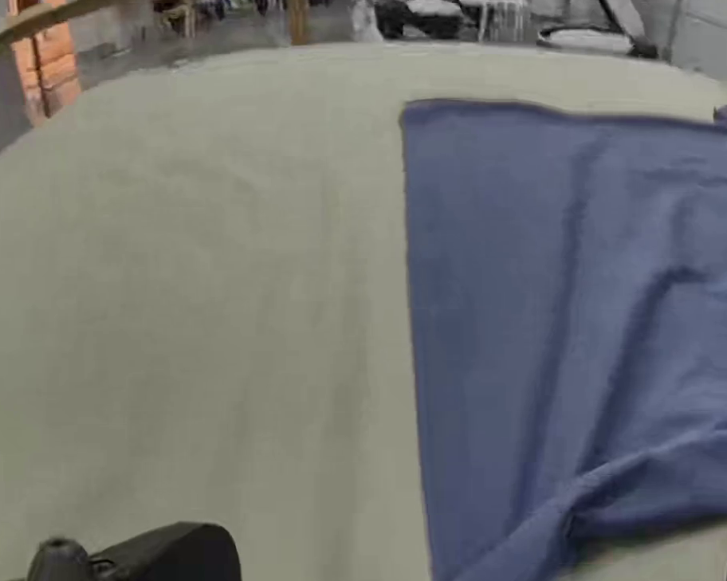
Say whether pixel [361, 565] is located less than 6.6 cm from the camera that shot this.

Nope

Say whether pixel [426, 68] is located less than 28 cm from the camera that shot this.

Nope

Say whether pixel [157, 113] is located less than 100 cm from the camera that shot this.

Yep

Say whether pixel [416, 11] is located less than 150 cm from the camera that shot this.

Nope

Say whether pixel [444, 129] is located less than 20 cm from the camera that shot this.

Nope

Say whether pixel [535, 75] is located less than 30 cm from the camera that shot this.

Nope

